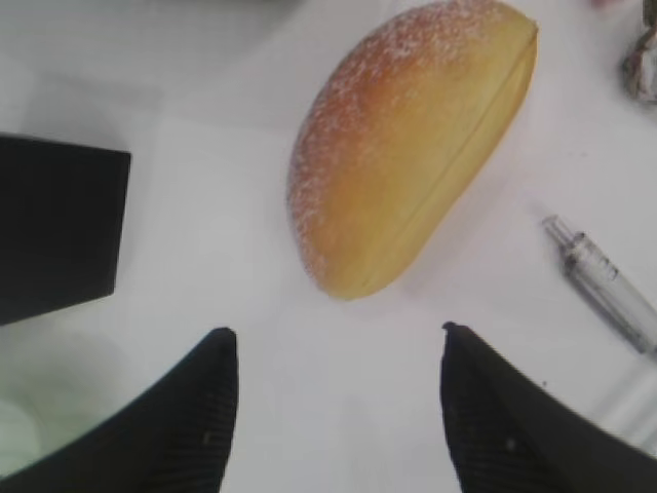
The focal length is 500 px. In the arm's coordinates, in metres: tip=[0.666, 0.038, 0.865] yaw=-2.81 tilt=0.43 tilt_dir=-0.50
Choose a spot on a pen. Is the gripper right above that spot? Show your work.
Pen: at (598, 279)
Where the gripper would land: (404, 291)
Gap right in the picture ≈ 0.071 m
Gap up in the picture ≈ 0.010 m
Picture right, in the arm's axes = (cos(yaw), sin(yaw)) = (cos(-2.81), sin(-2.81)) = (-0.946, -0.326)
Picture up, in the arm's axes = (-sin(yaw), cos(yaw)) = (0.326, -0.946)
Move = gap right × picture right + gap up × picture up = 0.071 × (-0.946, -0.326) + 0.010 × (0.326, -0.946) = (-0.064, -0.033) m
Target = tip + move = (0.666, 0.038) + (-0.064, -0.033) = (0.602, 0.005) m
Length of the move = √((-0.064)² + (-0.033)²) = 0.072 m
Lined up (within 0.02 m)? 0.072 ≥ 0.02, so no
